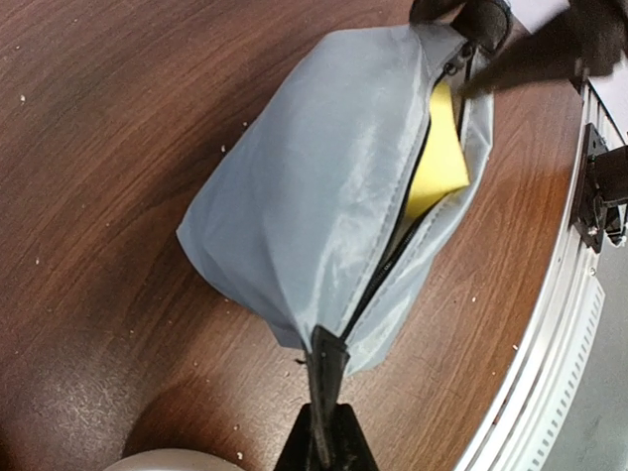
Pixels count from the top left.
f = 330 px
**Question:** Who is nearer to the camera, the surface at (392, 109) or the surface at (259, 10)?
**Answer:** surface at (392, 109)

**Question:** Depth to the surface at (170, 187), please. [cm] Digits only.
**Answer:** 17.8

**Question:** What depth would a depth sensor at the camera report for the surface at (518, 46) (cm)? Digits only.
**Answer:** 10.1

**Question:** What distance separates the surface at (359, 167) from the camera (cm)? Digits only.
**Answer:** 10.3

